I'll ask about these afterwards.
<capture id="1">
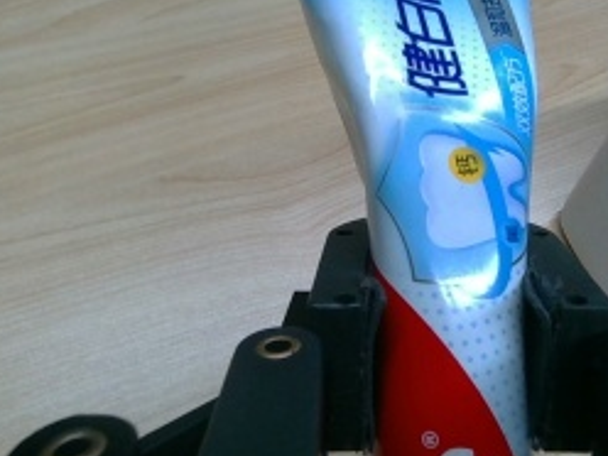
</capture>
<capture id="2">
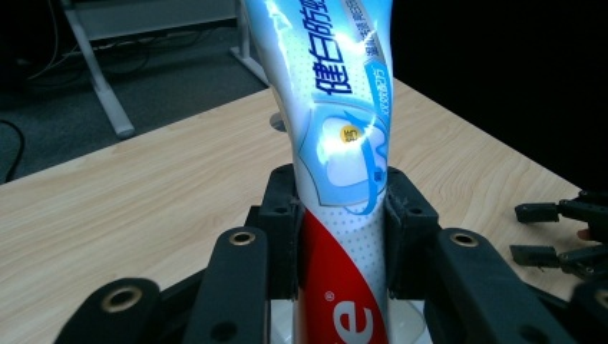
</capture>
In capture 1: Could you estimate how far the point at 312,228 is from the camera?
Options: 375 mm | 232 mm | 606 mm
232 mm

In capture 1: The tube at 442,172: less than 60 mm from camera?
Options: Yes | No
No

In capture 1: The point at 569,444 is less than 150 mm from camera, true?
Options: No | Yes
Yes

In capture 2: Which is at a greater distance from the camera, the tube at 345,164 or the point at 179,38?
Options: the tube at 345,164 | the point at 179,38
the point at 179,38

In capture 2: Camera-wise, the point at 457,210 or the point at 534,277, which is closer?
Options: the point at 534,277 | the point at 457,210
the point at 534,277

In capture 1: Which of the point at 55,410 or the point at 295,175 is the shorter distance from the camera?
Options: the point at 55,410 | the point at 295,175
the point at 55,410

